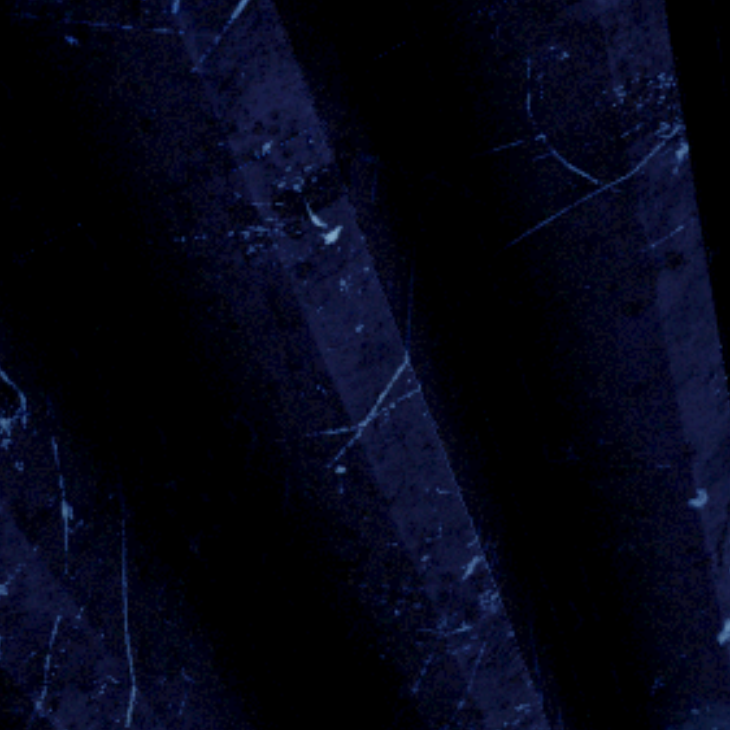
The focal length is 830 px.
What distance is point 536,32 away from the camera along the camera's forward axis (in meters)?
1.09

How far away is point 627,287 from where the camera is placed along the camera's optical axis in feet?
4.15

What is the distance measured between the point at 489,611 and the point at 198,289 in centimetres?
67

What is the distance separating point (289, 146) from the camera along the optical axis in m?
0.90

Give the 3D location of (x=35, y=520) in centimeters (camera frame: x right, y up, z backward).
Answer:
(-37, -17, -88)

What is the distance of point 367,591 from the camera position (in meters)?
1.22

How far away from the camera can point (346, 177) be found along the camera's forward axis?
0.97 m

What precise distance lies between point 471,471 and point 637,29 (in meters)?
0.62

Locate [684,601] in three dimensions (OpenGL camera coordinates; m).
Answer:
(0.57, -0.44, -1.59)

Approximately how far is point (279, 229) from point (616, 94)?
0.49m

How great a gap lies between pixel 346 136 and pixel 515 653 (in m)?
0.84

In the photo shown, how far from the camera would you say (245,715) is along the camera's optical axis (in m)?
1.20

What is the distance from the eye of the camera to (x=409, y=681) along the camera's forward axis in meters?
1.32

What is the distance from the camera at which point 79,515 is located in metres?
0.95

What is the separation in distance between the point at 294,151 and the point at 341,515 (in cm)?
50

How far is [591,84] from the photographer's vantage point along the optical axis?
1.12 meters

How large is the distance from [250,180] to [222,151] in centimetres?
4

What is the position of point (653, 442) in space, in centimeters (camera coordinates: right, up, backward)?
(45, -13, -141)
